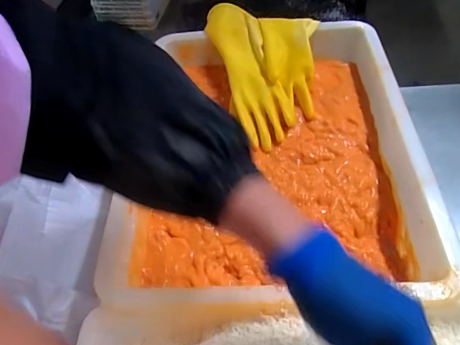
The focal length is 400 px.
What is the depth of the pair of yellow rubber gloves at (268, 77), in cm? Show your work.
Endpoints: (266, 17), (266, 152)
Actual size: about 22.5 cm
Apparent size = 152 - 17 = 135 px
Distance = focal length * actual size / apparent size = 400 * 22.5 / 135 = 66.7 cm
